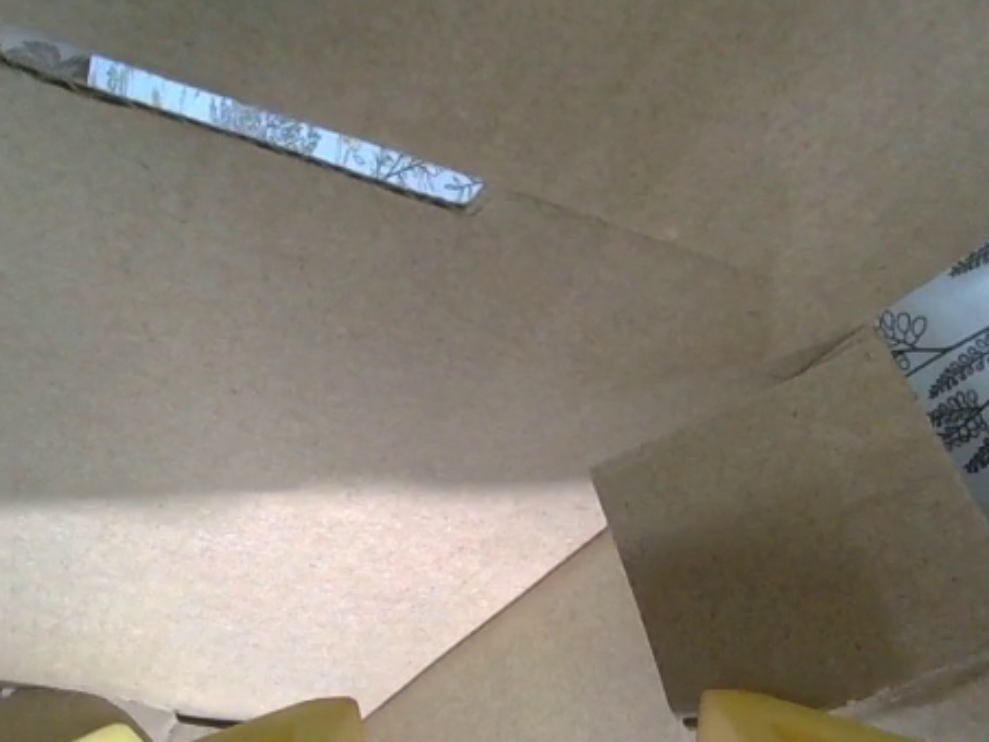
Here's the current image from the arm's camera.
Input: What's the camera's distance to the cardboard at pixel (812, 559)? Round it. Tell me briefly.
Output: It's 9 cm away.
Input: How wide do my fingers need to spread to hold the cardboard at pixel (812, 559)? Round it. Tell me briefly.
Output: Just about 4 cm.
